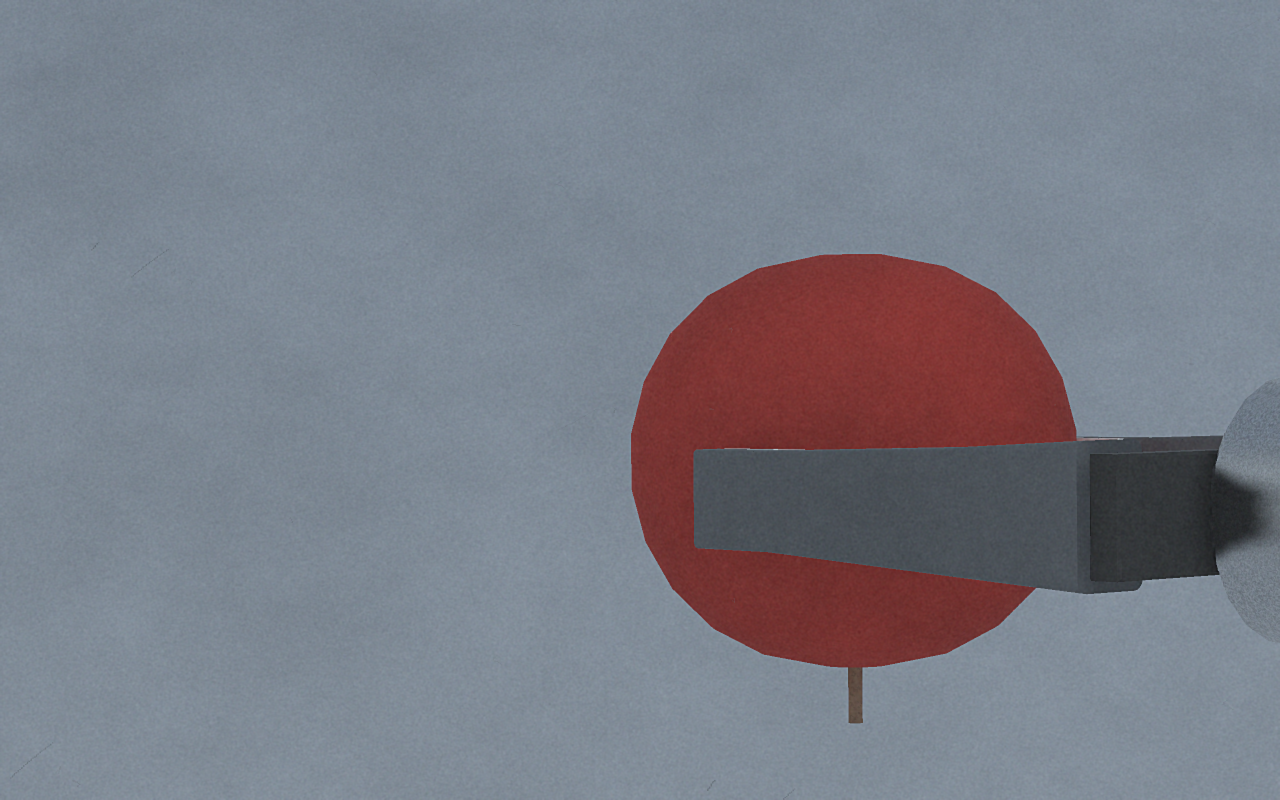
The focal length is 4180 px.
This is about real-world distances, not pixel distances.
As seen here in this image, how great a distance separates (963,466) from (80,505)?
488mm

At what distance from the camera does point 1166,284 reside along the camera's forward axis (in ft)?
3.751

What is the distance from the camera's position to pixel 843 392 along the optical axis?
0.698 m

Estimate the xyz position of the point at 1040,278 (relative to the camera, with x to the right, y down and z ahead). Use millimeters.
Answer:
(110, -33, 1145)

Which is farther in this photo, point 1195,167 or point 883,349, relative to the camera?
point 1195,167

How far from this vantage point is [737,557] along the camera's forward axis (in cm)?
70.7

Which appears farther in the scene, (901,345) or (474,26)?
(474,26)

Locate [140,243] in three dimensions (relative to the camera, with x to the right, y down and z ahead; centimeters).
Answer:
(-13.8, -4.3, 115.2)

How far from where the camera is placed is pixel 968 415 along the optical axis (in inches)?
27.62

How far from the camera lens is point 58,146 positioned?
3.875 ft

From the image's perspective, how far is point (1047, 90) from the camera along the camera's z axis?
3.946 ft

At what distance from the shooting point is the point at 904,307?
708 mm

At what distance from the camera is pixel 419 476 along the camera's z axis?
1.087 m

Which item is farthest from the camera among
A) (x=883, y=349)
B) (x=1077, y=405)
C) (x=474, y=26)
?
(x=474, y=26)

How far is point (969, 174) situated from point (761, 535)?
50.6 centimetres

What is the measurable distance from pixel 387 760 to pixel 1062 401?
33.5 centimetres

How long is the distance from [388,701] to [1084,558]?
441 millimetres

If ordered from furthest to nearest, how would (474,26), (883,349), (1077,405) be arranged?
(474,26), (1077,405), (883,349)

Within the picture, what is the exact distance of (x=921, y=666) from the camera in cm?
104.1

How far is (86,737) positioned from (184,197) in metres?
0.201

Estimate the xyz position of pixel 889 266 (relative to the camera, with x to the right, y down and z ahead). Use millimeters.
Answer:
(43, -23, 719)

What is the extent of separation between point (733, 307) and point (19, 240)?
47.4 centimetres
